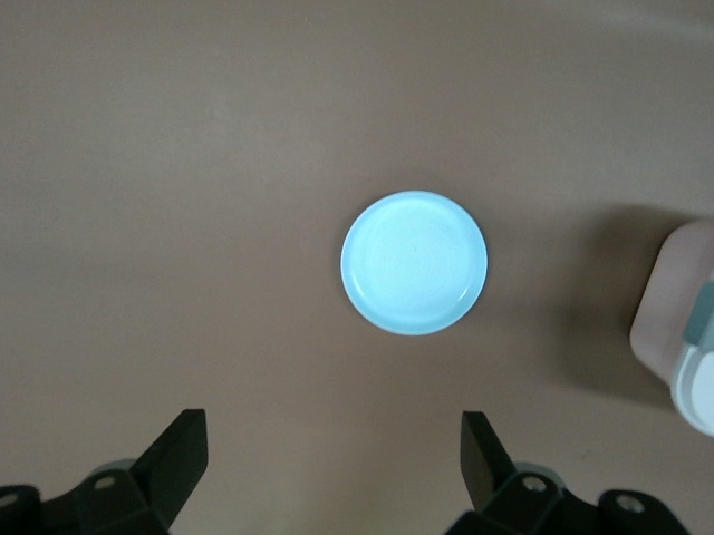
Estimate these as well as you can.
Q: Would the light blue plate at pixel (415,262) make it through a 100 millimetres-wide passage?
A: No
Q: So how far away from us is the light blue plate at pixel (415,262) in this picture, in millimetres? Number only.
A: 568
